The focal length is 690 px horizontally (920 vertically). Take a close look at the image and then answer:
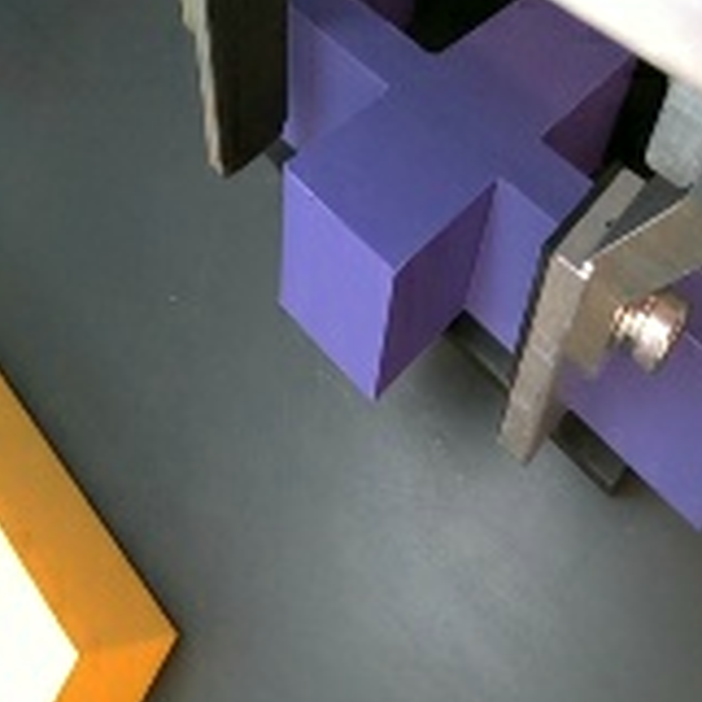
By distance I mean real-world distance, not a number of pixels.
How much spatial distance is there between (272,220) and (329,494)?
3.08 inches

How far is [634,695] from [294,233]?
135 millimetres

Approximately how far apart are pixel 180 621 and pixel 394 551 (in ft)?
0.27

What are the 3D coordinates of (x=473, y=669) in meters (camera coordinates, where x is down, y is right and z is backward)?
(0.072, 0.037, -0.203)

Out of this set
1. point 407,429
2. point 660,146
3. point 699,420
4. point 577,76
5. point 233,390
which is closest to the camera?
point 660,146

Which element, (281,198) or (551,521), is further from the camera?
(281,198)

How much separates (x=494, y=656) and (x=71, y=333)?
0.19m

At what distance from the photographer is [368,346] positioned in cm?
14.4

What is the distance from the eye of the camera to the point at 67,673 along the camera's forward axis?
0.19 metres

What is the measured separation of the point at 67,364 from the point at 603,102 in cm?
21.0

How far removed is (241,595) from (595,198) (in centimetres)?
16.2

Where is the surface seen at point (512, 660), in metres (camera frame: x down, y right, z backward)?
(0.069, 0.048, -0.200)

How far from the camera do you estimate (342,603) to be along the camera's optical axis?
0.22 metres

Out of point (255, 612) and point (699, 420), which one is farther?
point (255, 612)

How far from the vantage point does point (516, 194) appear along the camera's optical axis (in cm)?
14.5

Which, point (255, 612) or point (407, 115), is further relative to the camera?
point (255, 612)

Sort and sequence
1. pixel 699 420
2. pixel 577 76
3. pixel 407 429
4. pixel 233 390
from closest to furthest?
1. pixel 699 420
2. pixel 577 76
3. pixel 407 429
4. pixel 233 390

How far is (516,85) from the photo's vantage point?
165 mm

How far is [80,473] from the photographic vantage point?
0.865 feet

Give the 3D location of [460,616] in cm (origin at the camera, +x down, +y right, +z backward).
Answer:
(6.1, 3.3, -20.7)

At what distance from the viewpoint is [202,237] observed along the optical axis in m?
0.26

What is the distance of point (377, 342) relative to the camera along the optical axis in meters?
0.14

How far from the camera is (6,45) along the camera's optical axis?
0.31 metres
